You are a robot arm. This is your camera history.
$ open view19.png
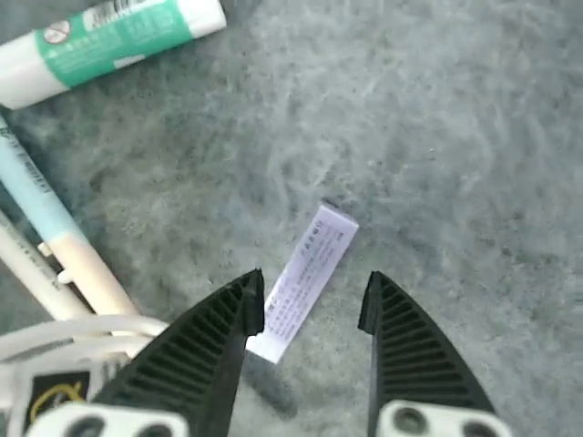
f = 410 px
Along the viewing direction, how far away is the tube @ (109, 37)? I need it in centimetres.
14 cm
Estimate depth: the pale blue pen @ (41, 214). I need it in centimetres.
15 cm
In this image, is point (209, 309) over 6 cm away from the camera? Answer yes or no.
yes
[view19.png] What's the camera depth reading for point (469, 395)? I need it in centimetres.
8 cm
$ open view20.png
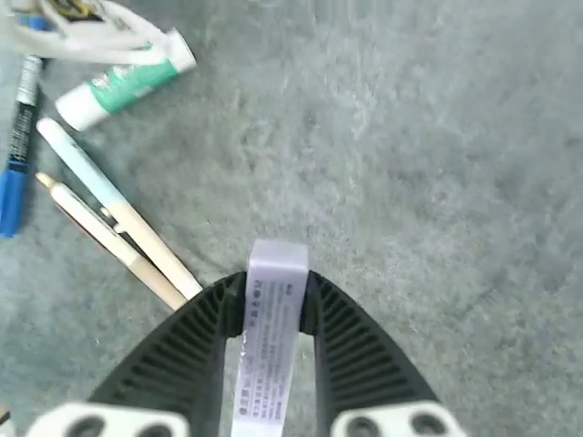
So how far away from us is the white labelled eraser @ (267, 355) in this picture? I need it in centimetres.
13 cm
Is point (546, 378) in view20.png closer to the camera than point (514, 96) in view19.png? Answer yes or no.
no
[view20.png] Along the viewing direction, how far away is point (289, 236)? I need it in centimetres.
26 cm
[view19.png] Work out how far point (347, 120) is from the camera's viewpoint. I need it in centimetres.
15 cm
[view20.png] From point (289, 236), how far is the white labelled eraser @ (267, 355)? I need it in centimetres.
13 cm
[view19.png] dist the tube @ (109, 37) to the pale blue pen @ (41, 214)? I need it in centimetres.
7 cm
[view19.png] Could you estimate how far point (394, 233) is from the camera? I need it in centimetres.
16 cm
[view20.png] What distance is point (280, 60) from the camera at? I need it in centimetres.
25 cm
